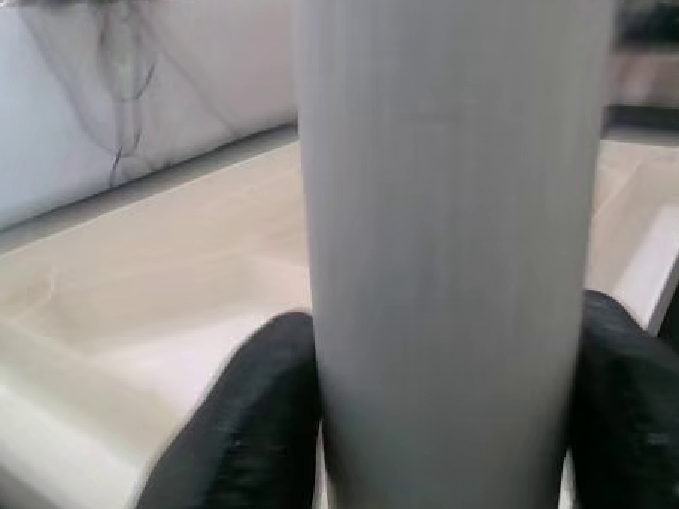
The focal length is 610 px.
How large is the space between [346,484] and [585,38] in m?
0.061

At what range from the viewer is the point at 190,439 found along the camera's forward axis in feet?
0.218

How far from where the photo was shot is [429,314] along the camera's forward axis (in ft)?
0.215

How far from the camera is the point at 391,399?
71 millimetres

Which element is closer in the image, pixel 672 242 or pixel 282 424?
pixel 282 424

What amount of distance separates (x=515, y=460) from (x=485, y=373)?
14 mm

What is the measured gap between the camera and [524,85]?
0.059 meters

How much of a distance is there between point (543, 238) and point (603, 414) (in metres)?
0.022

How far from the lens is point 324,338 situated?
0.075 m

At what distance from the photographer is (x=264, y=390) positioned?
0.071 metres

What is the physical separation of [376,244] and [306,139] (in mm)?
16

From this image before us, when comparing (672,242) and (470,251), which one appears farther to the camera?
(672,242)

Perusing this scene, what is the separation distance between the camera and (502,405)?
0.069 meters

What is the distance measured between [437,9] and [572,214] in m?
0.026

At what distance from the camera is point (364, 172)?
6.4 cm

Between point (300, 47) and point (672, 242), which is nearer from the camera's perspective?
point (300, 47)

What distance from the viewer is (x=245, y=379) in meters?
0.073

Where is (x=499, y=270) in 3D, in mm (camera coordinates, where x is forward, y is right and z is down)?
(63, 17, 2)

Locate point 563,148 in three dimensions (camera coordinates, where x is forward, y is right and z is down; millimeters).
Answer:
(62, 24, -11)

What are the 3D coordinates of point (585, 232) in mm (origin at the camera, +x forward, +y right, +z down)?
(68, 29, -3)

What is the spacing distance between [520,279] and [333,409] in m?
0.029
